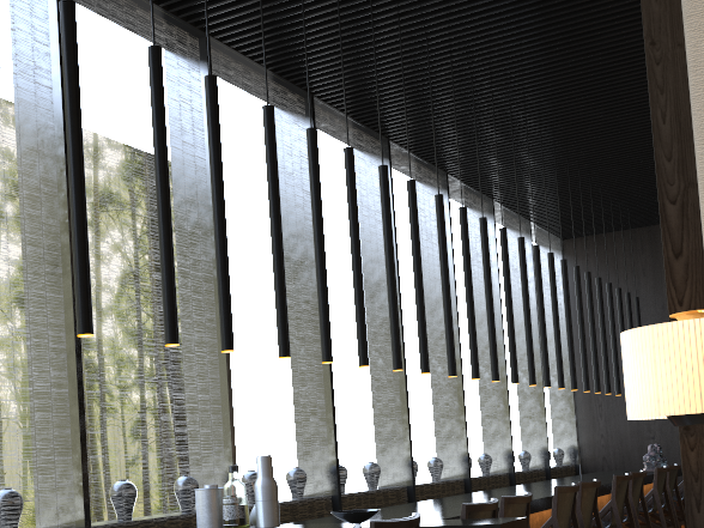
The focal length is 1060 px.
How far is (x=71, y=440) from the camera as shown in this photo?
546 centimetres

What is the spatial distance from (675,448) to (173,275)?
1133 centimetres

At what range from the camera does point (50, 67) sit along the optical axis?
582 centimetres

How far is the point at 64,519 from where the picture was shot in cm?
530

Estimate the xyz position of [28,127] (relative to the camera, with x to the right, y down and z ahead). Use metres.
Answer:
(-1.78, -0.75, 5.85)

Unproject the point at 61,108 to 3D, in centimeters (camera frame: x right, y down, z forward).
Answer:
(-157, -84, 576)

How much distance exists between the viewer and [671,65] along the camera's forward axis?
9.78 feet

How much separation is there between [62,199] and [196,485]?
2.00 meters

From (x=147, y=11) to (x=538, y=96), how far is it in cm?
363

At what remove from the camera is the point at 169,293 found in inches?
171

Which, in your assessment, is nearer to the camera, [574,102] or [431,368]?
[574,102]

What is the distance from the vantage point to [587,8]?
7.49 metres

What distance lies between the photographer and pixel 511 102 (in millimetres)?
9188

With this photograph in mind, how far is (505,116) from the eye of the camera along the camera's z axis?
9.62m

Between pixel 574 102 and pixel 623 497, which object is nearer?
pixel 623 497

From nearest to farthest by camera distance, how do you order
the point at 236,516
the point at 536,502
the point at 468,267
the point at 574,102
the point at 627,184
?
the point at 236,516 → the point at 536,502 → the point at 468,267 → the point at 574,102 → the point at 627,184

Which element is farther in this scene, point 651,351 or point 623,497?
point 623,497

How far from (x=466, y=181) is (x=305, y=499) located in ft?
16.5

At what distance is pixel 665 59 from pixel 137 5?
14.5 feet

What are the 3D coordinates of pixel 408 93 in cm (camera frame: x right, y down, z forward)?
(44, -134, 879)

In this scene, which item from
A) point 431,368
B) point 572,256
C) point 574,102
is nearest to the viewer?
point 574,102

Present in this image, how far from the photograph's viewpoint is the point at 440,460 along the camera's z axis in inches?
401

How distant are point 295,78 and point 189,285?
219 cm
